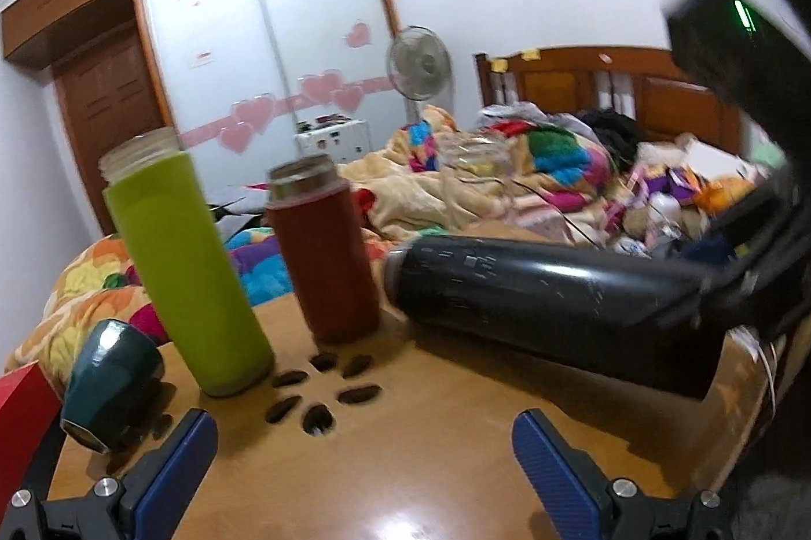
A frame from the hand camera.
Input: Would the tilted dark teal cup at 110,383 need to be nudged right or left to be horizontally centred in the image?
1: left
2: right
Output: 2
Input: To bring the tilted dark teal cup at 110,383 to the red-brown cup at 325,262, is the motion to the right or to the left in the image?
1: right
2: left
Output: 1
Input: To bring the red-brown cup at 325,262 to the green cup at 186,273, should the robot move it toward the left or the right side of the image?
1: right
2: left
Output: 2
